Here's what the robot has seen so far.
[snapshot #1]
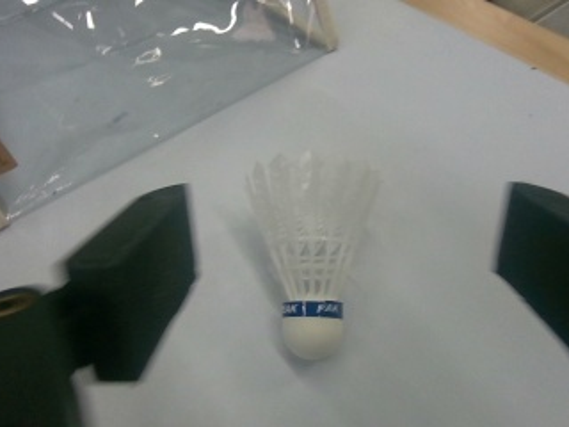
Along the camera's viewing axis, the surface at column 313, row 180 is twenty-two centimetres out.
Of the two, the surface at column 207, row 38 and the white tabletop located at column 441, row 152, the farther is the surface at column 207, row 38.
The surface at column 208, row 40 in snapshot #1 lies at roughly thirty-one centimetres from the camera.
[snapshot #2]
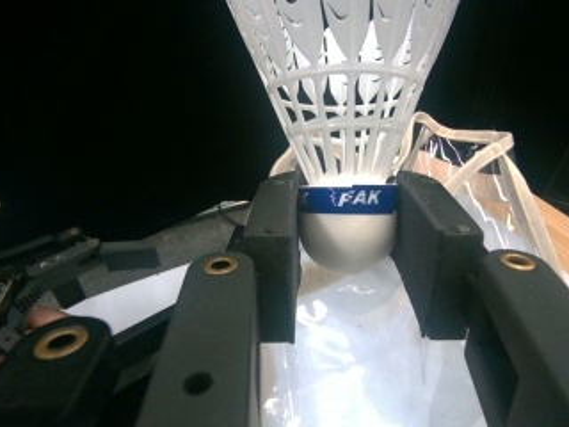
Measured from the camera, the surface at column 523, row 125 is one hundred thirty-one centimetres away.
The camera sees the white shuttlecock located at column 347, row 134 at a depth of nine centimetres.
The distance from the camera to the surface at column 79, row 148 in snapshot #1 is twenty-four centimetres.
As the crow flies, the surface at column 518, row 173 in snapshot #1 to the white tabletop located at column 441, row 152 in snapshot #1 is five centimetres.
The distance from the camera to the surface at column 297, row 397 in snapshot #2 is thirty-one centimetres.
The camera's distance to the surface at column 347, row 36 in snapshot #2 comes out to nine centimetres.
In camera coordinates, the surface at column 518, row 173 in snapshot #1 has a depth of twenty-two centimetres.
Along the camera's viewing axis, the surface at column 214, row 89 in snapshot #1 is twenty-seven centimetres out.
